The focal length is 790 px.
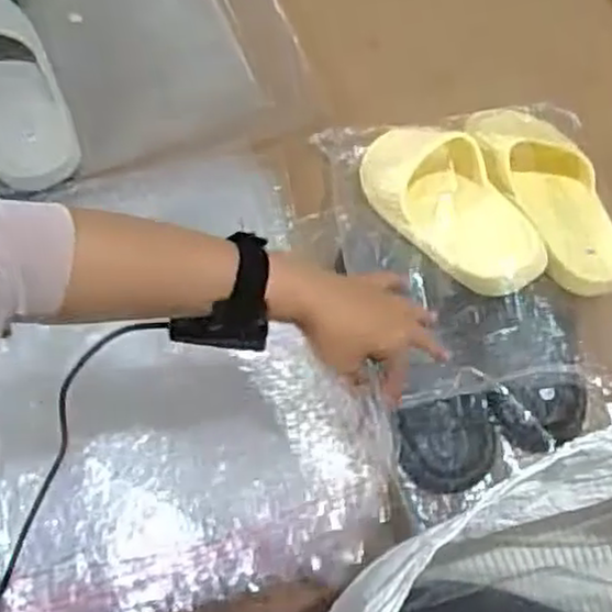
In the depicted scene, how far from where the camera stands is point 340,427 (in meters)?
0.675

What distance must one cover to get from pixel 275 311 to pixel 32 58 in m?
0.474

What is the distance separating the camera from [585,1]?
791 millimetres

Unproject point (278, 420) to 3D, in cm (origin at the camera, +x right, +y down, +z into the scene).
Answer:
(-2.1, 10.1, 69.8)

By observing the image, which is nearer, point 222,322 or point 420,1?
point 222,322

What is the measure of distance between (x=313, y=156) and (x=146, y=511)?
0.377m

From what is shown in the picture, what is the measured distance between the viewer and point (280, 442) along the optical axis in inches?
27.18

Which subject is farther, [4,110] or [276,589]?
[4,110]

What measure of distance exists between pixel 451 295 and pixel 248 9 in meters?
0.415

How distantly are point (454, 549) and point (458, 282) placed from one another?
0.241 meters

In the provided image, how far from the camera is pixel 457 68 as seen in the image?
2.810 ft

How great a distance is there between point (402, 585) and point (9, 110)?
2.201 feet

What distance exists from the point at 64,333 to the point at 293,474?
24.3 centimetres

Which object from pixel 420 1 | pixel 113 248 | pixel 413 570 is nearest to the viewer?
pixel 413 570

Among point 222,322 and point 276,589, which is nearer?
point 222,322

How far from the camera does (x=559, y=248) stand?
0.691 meters

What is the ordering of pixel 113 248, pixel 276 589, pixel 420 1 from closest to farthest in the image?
pixel 113 248 → pixel 276 589 → pixel 420 1

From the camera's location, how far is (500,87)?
85.4cm

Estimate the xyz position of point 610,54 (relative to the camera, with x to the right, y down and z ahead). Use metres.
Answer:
(0.320, -0.263, 0.805)

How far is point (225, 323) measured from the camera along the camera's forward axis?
1.733ft

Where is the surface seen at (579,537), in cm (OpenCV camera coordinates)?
(17.7, 15.0, 48.6)

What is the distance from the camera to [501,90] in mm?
854

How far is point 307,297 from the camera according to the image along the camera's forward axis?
0.542 metres
